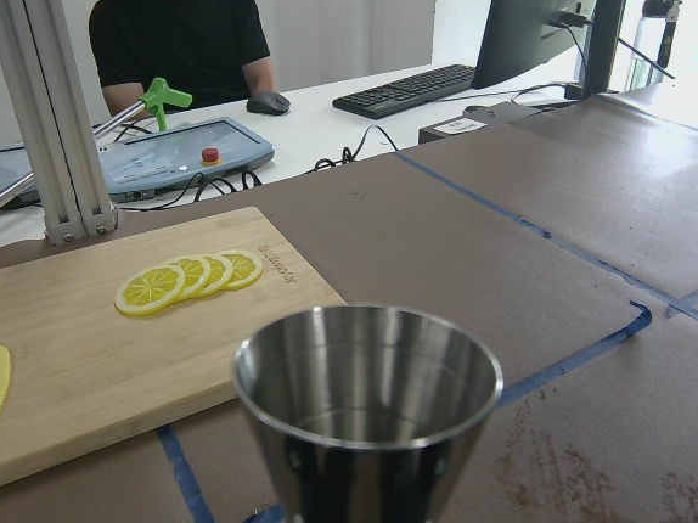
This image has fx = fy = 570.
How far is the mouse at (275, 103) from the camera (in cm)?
130.3
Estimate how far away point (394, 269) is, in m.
0.516
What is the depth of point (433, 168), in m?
0.711
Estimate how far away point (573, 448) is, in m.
0.339
